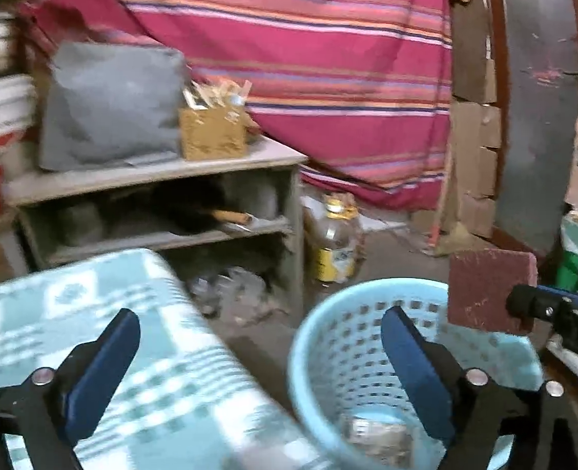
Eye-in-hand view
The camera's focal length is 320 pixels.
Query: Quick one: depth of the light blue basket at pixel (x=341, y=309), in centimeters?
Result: About 33.2 centimeters
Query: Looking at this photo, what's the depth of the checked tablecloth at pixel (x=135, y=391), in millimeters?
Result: About 234 millimeters
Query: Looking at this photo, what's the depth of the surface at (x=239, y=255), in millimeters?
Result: About 1049 millimeters
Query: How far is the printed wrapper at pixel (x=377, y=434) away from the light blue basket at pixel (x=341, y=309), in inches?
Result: About 7.6 inches
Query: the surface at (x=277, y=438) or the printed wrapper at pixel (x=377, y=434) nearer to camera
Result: The surface at (x=277, y=438)
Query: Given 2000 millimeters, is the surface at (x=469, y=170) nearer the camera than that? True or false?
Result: True
